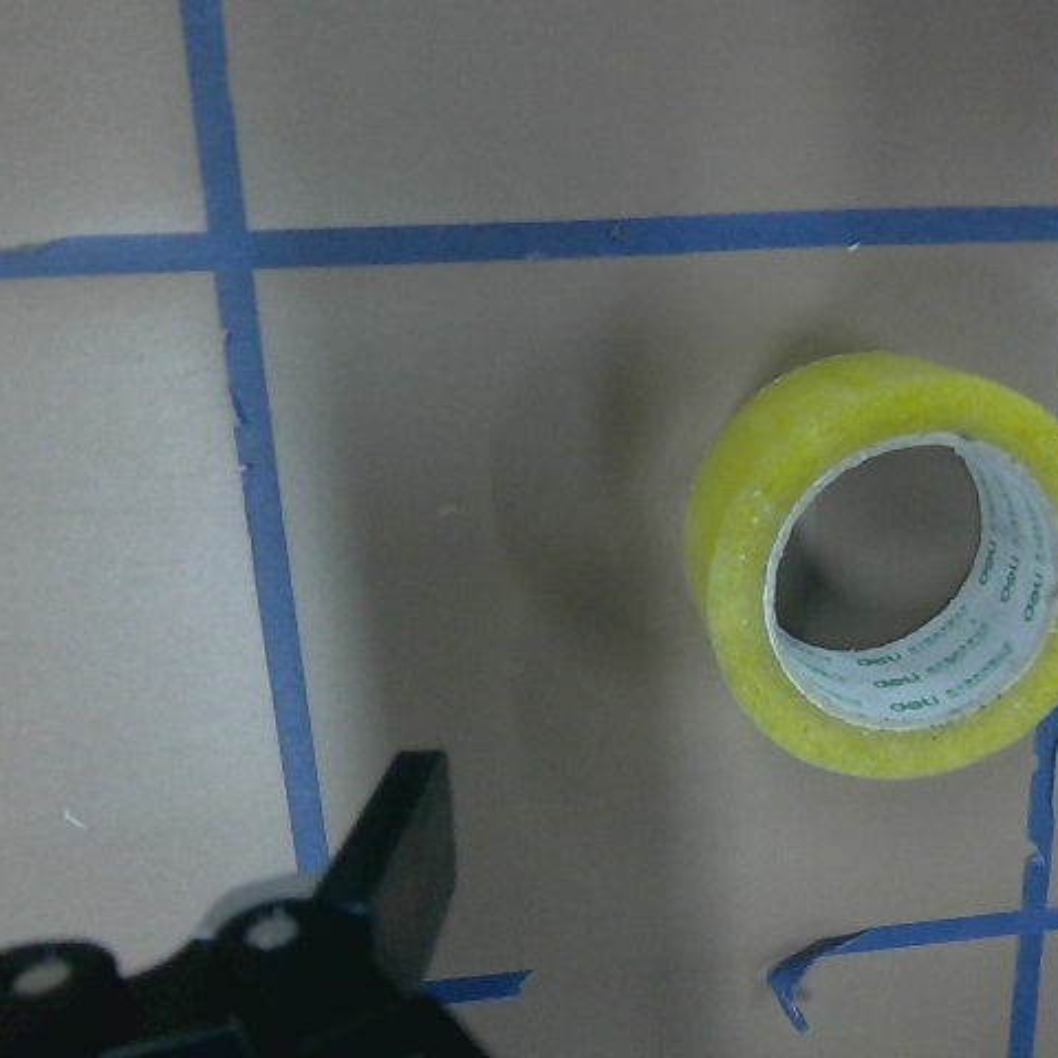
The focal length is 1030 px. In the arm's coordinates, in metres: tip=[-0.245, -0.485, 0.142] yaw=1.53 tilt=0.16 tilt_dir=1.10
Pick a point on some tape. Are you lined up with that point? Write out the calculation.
Tape: at (937, 699)
Spot straight below the gripper: (657, 520)
Error right in the picture ≈ 0.075 m
Error up in the picture ≈ -0.046 m
Picture right, in the arm's axes = (cos(yaw), sin(yaw)) = (cos(1.53), sin(1.53)) = (0.041, 0.999)
Picture up, in the arm's axes = (-sin(yaw), cos(yaw)) = (-0.999, 0.041)
Move = error right × picture right + error up × picture up = 0.075 × (0.041, 0.999) + (-0.046) × (-0.999, 0.041) = (0.049, 0.073) m
Goal = tip + move = (-0.245, -0.485) + (0.049, 0.073) = (-0.196, -0.412) m
Length of the move = √(0.049² + 0.073²) = 0.088 m
Lined up (within 0.02 m)? 0.088 ≥ 0.02, so no
